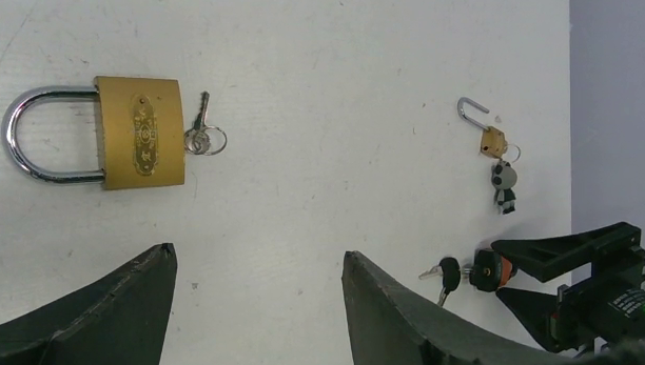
### Depth order question: does the big brass padlock @ (x=136, y=134) come after the point at (x=622, y=31) going away from the camera?
(A) No
(B) Yes
(A)

### Can you tell how far the point at (x=472, y=311) is from the camera?
(A) 526 mm
(B) 333 mm
(A)

### Give the depth of the small key @ (x=200, y=129) relative to the camera.
(A) 45 mm
(B) 162 mm
(C) 306 mm
(D) 85 mm
(C)

